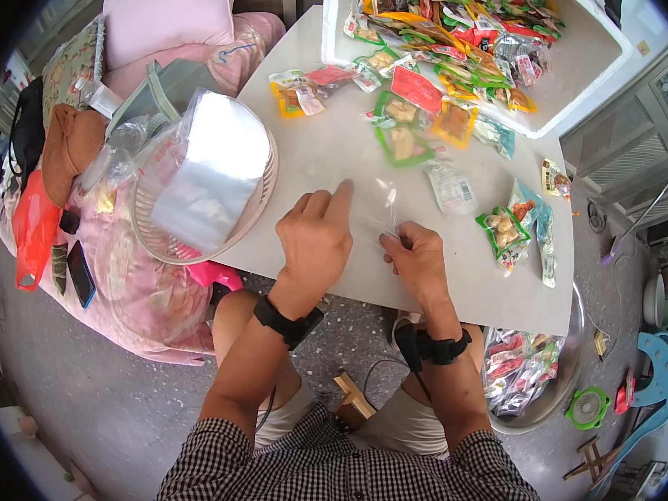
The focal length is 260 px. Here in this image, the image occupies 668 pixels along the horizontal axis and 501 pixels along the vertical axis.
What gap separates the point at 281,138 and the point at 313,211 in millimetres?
232

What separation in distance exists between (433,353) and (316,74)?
517 millimetres

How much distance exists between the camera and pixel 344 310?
804 mm

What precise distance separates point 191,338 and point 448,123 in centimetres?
70.1

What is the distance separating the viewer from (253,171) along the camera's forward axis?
36.5 centimetres

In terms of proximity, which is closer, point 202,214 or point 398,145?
point 202,214

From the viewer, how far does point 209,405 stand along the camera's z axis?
0.244 meters

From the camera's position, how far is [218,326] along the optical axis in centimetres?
32.6

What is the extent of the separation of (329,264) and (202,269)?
0.217 meters

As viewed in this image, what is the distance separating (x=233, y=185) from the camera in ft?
1.185

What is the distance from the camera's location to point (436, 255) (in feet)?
0.960

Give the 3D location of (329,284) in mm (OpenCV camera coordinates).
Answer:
(-5, 36, 272)

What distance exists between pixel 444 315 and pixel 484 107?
438mm

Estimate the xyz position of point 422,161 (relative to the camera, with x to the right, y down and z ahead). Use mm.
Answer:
(148, -151, 394)

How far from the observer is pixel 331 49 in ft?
1.252

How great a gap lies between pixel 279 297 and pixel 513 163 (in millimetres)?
511

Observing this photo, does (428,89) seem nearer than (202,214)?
No

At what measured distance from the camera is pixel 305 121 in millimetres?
406

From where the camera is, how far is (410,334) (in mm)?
325

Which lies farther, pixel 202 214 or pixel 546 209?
pixel 546 209

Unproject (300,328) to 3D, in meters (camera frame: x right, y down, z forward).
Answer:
(-0.040, 0.092, 0.290)
